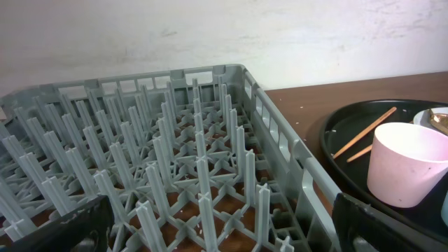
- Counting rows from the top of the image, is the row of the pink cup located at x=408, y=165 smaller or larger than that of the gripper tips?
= smaller
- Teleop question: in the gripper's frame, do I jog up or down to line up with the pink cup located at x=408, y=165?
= down
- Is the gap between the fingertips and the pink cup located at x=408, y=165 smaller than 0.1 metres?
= no
